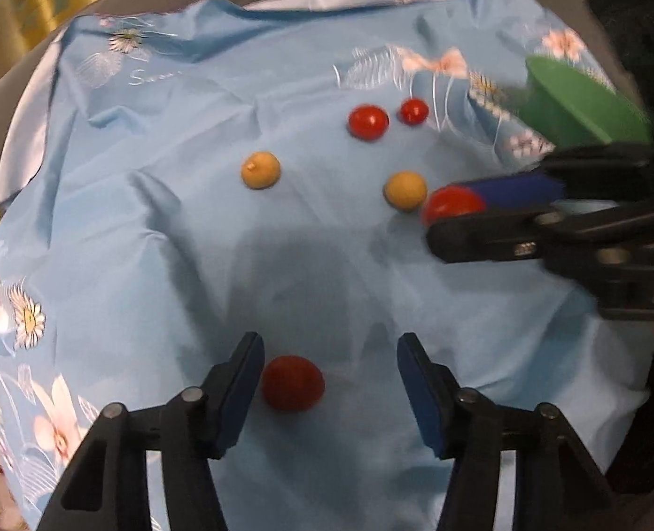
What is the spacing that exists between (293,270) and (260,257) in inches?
0.86

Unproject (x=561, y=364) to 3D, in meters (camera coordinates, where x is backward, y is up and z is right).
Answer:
(-0.100, -0.048, 0.114)

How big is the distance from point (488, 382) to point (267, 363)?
0.116 meters

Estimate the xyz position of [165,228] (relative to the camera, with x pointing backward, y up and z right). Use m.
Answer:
(-0.162, 0.023, -0.103)

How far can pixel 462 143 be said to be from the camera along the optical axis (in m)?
0.211

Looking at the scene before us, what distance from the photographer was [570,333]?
110 mm

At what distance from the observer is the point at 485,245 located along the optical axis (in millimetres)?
85

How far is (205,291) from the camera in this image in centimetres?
15.7

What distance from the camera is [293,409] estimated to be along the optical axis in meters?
0.114

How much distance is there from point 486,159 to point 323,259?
16.0 centimetres

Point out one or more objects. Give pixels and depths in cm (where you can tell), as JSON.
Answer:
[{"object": "darker red tomato", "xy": [292, 382], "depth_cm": 11.6}, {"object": "blue floral cloth", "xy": [146, 241], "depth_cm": 14.1}, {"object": "green bowl", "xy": [578, 104]}]

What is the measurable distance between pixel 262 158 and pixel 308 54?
23.1 centimetres

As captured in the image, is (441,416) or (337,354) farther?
(337,354)

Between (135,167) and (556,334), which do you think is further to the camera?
(135,167)

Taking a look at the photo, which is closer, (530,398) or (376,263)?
(530,398)

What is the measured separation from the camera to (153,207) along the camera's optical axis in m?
0.159

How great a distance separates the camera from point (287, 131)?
0.710ft

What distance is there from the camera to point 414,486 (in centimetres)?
9.8
